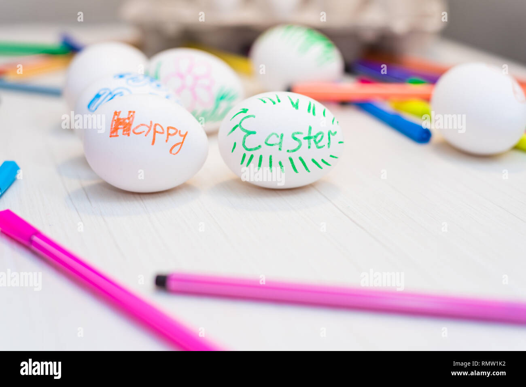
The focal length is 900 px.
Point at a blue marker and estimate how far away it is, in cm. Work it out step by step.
Location: (398, 122)
Opposite edges: (355, 103), (430, 138)
Size in the image = sqrt((430 - 355)^2 + (138 - 103)^2) = 83 px
Real size: about 4.6 cm
Distance from the camera = focal length * real size / size in the image = 900 * 4.6 / 83 = 49.9 cm
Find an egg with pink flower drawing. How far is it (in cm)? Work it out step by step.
Location: (199, 83)
Opposite edges: (157, 53), (231, 107)
Size in the image = sqrt((231 - 157)^2 + (107 - 53)^2) = 92 px
Real size: about 5.0 cm
Distance from the camera = focal length * real size / size in the image = 900 * 5.0 / 92 = 48.9 cm
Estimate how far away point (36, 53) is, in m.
0.68
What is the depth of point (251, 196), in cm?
42.0
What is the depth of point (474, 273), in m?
0.36
